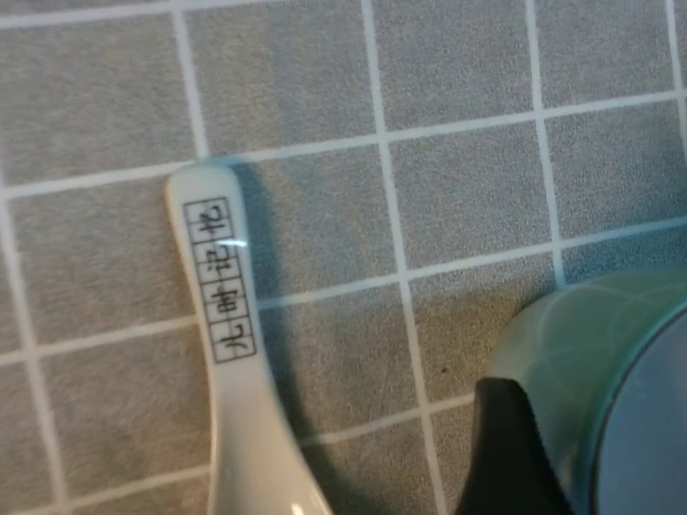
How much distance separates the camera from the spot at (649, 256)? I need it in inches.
7.8 in.
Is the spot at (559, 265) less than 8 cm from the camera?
no
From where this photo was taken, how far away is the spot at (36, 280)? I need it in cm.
About 16.0 cm.
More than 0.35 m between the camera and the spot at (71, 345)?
no
